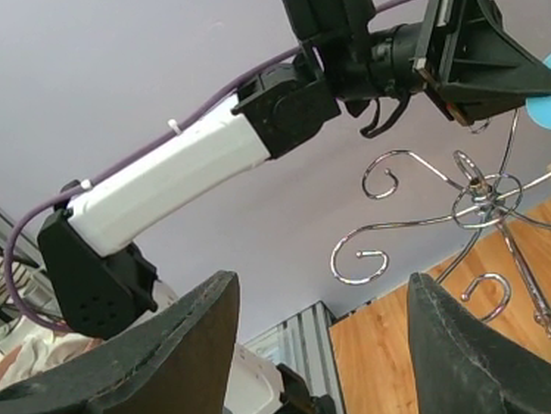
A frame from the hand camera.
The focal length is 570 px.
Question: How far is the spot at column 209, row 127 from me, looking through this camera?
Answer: Somewhere near 20 in.

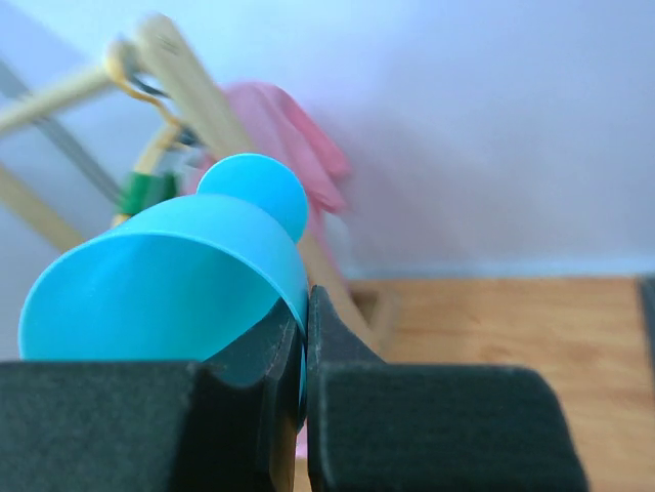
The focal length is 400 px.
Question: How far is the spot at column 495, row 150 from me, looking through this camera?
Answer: Somewhere near 22 in.

